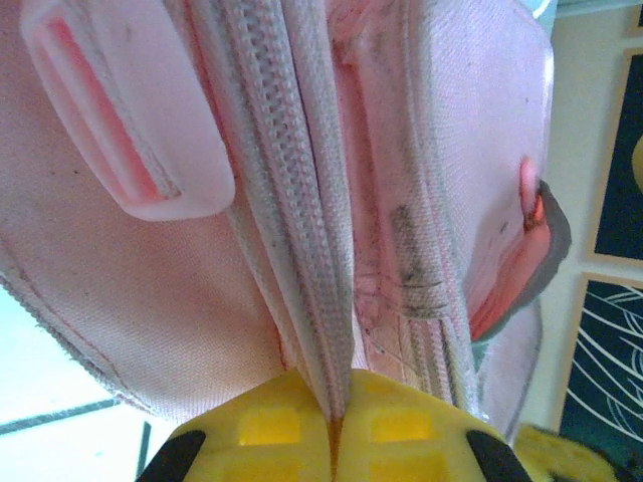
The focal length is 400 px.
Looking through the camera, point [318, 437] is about 0.063m away.
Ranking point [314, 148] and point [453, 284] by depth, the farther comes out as point [453, 284].
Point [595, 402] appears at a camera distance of 0.600m.
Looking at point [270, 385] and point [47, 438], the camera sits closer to point [270, 385].
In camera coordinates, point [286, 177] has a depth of 0.066m.
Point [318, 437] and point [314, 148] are 0.048m apart.
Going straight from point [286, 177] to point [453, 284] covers 0.059m.
